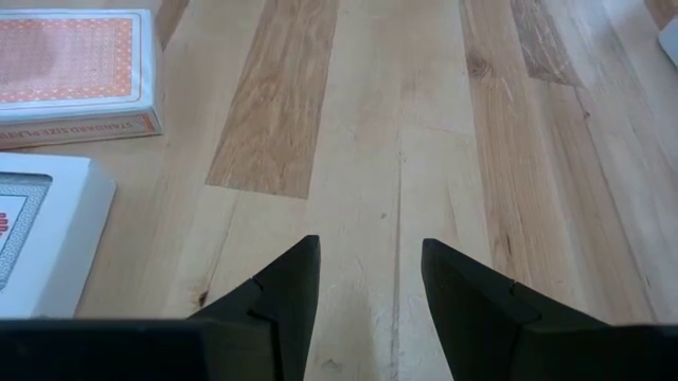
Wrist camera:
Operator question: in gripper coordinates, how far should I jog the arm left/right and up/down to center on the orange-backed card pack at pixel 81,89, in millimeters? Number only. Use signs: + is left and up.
[121, 45]
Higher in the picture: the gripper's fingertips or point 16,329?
the gripper's fingertips
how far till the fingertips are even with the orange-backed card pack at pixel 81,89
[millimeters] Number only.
56
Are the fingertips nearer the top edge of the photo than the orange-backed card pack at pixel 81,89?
no
